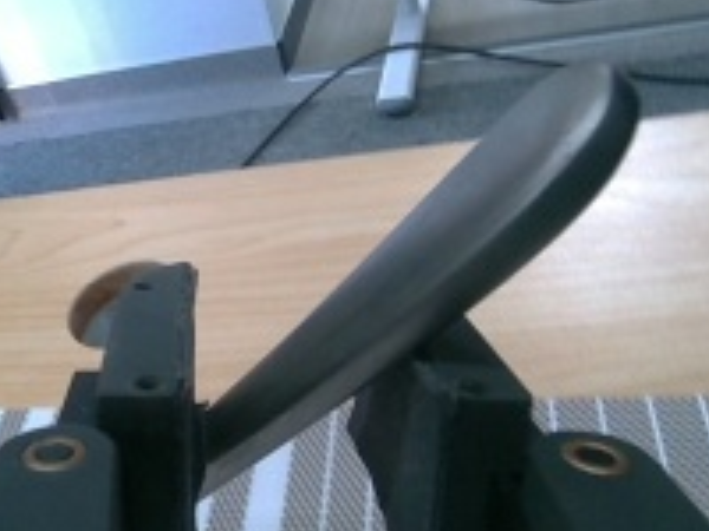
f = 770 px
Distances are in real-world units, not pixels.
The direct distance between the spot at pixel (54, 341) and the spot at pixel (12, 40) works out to 68.1 inches.
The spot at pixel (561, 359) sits 9.6 inches from the camera.
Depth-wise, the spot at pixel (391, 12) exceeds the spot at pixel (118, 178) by 11.1 inches.
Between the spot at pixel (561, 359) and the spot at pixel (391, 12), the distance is 66.1 inches.
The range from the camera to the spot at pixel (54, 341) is 11.3 inches.
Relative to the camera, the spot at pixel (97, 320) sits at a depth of 12.3 inches.
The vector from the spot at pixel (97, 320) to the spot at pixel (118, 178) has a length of 50.7 inches.
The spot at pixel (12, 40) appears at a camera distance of 69.2 inches.
